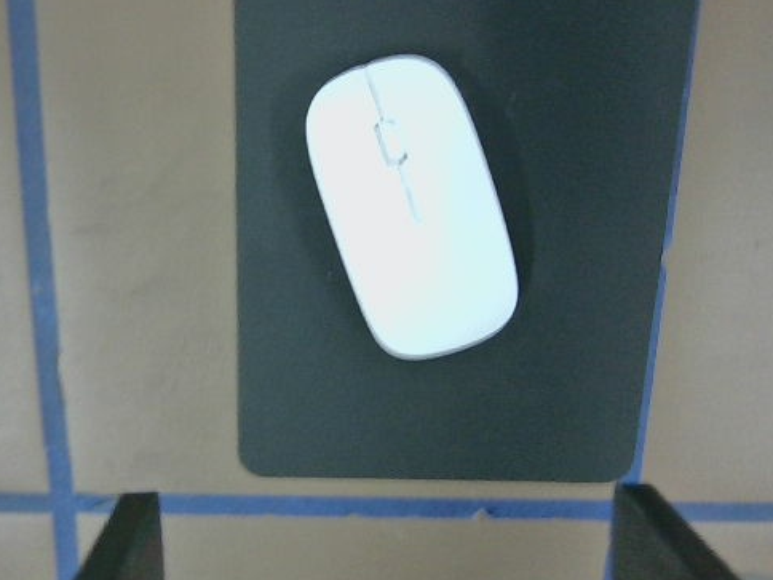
**Question:** Not the length, the width: how wide is the mouse near (x=404, y=181)? No need to be exact. Tell me briefly.
**Answer:** Close to 2 inches.

**Question:** The mouse near (x=404, y=181) length? No need to be exact. Tell me briefly.
**Answer:** Somewhere around 4 inches.

